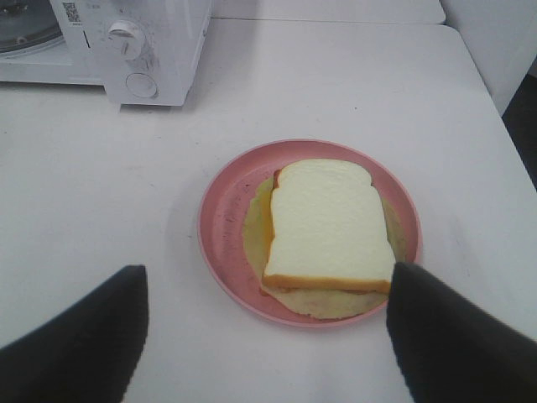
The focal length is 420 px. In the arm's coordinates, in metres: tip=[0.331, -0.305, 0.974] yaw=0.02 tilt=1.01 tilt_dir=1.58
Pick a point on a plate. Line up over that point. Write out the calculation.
Plate: pixel (220, 225)
Spot straight below the gripper: below the picture
Error right in the picture ≈ -0.039 m
Error up in the picture ≈ 0.171 m
Picture right, in the arm's axes = (cos(yaw), sin(yaw)) = (cos(0.02), sin(0.02)) = (1.000, 0.020)
Picture up, in the arm's axes = (-sin(yaw), cos(yaw)) = (-0.020, 1.000)
Move = error right · picture right + error up · picture up = -0.039 · (1.000, 0.020) + 0.171 · (-0.020, 1.000) = (-0.042, 0.170) m
New position = tip + move = (0.331, -0.305) + (-0.042, 0.170) = (0.289, -0.135) m
Length of the move = √((-0.042)² + 0.170²) = 0.175 m
Lined up before the move (within 0.02 m)? 0.175 ≥ 0.02, so no
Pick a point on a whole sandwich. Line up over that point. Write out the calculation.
Whole sandwich: pixel (329, 225)
Spot straight below the gripper: below the picture
Error right in the picture ≈ 0.060 m
Error up in the picture ≈ 0.141 m
Picture right, in the arm's axes = (cos(yaw), sin(yaw)) = (cos(0.02), sin(0.02)) = (1.000, 0.020)
Picture up, in the arm's axes = (-sin(yaw), cos(yaw)) = (-0.020, 1.000)
Move = error right · picture right + error up · picture up = 0.060 · (1.000, 0.020) + 0.141 · (-0.020, 1.000) = (0.057, 0.142) m
New position = tip + move = (0.331, -0.305) + (0.057, 0.142) = (0.388, -0.163) m
Length of the move = √(0.057² + 0.142²) = 0.153 m
Lined up before the move (within 0.02 m)? 0.153 ≥ 0.02, so no
